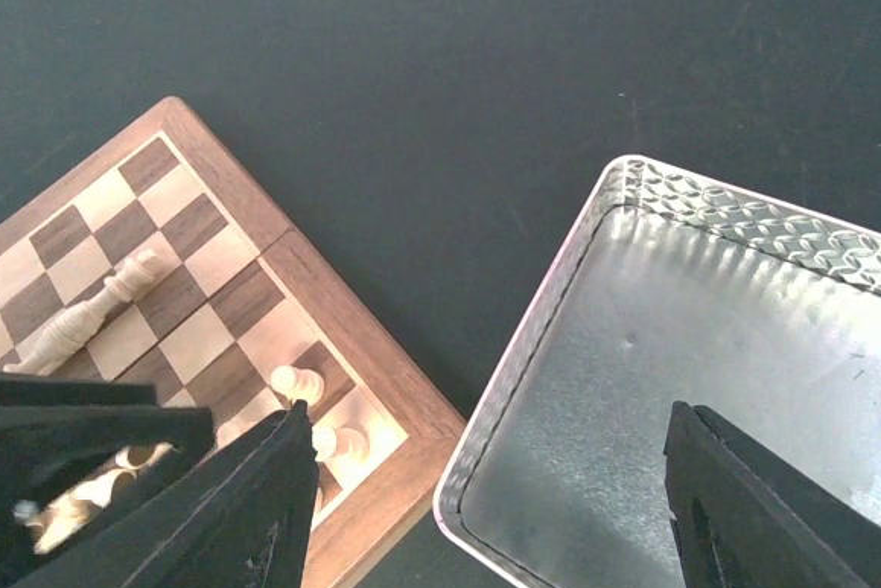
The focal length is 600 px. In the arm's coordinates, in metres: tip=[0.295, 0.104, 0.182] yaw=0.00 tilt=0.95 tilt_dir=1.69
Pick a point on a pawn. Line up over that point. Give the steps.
Pawn: pixel (294, 383)
Spot straight below the gripper: (557, 506)
Error right in the picture ≈ -0.101 m
Error up in the picture ≈ 0.044 m
Picture right, in the arm's axes = (cos(yaw), sin(yaw)) = (cos(0.00), sin(0.00)) = (1.000, 0.000)
Picture up, in the arm's axes = (-sin(yaw), cos(yaw)) = (0.000, 1.000)
Move = error right × picture right + error up × picture up = -0.101 × (1.000, 0.000) + 0.044 × (0.000, 1.000) = (-0.101, 0.044) m
Target = tip + move = (0.295, 0.104) + (-0.101, 0.044) = (0.194, 0.148) m
Length of the move = √((-0.101)² + 0.044²) = 0.110 m
Lined up to begin with (within 0.02 m)? 0.110 ≥ 0.02, so no
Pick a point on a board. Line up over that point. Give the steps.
Board: pixel (247, 300)
Spot straight below the gripper: (557, 506)
Error right in the picture ≈ -0.144 m
Error up in the picture ≈ 0.091 m
Picture right, in the arm's axes = (cos(yaw), sin(yaw)) = (cos(0.00), sin(0.00)) = (1.000, 0.000)
Picture up, in the arm's axes = (-sin(yaw), cos(yaw)) = (0.000, 1.000)
Move = error right × picture right + error up × picture up = -0.144 × (1.000, 0.000) + 0.091 × (0.000, 1.000) = (-0.144, 0.091) m
Target = tip + move = (0.295, 0.104) + (-0.144, 0.091) = (0.151, 0.195) m
Length of the move = √((-0.144)² + 0.091²) = 0.170 m
Lined up to begin with (within 0.02 m)? 0.170 ≥ 0.02, so no
